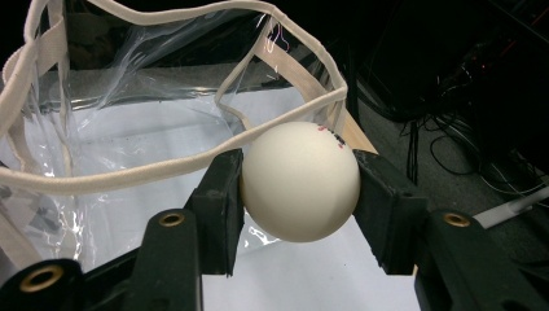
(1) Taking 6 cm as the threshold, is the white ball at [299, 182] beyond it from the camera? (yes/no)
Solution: yes
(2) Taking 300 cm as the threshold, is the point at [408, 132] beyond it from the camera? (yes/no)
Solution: no
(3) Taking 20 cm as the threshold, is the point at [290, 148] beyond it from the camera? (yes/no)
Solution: no
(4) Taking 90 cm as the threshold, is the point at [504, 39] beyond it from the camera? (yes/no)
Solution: yes
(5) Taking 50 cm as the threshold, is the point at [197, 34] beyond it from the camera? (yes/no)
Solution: no
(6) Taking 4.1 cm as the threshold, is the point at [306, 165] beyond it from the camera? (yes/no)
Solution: yes
